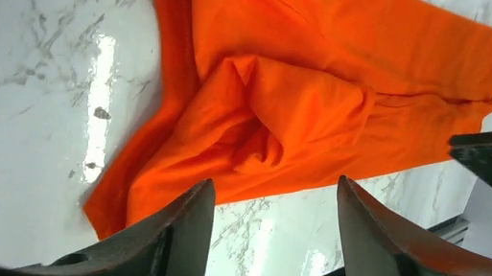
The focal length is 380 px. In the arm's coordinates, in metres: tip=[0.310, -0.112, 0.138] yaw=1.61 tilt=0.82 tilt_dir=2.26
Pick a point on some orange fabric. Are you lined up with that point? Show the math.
Orange fabric: pixel (309, 73)
Where the gripper would land, going straight down: (142, 105)
Offset right in the image ≈ 0.121 m
Offset up in the image ≈ 0.005 m
Image right, in the arm's axes = (cos(yaw), sin(yaw)) = (cos(1.61), sin(1.61)) = (-0.039, 0.999)
Image up, in the arm's axes = (-sin(yaw), cos(yaw)) = (-0.999, -0.039)
Move = offset right × image right + offset up × image up = 0.121 × (-0.039, 0.999) + 0.005 × (-0.999, -0.039) = (-0.010, 0.121) m
Goal = tip + move = (0.310, -0.112) + (-0.010, 0.121) = (0.300, 0.009) m
Length of the move = √((-0.010)² + 0.121²) = 0.121 m
Lined up (within 0.02 m)? 0.121 ≥ 0.02, so no
